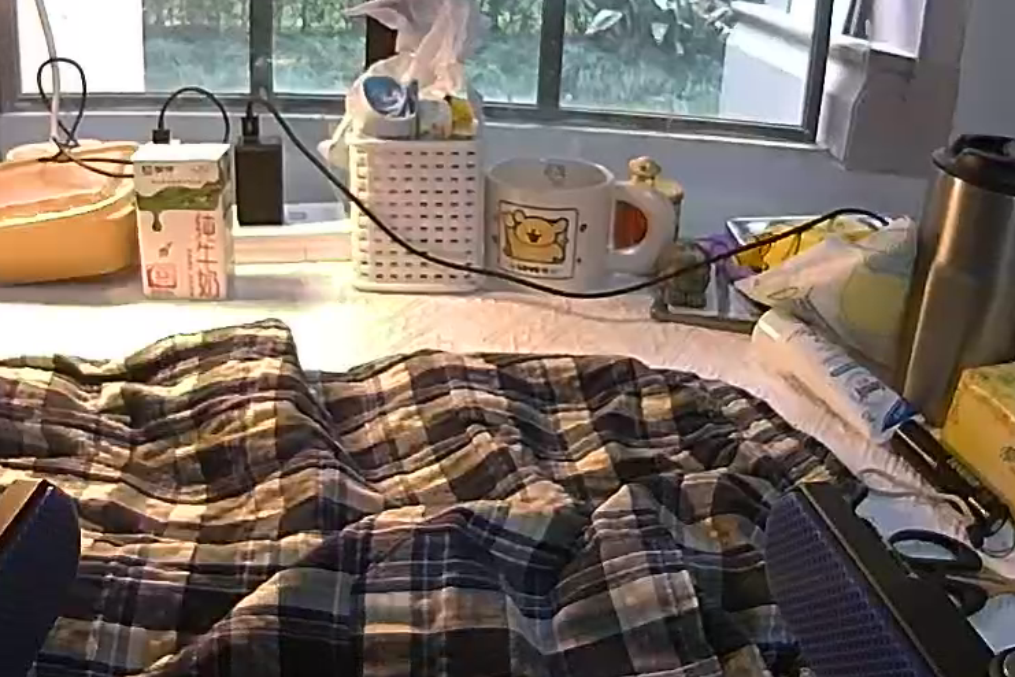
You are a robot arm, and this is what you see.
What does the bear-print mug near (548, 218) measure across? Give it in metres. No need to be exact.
0.15m
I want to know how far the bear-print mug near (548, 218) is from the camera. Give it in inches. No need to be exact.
24in
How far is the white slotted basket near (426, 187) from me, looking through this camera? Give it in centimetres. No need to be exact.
59cm
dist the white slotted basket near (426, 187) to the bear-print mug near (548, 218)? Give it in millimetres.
90mm
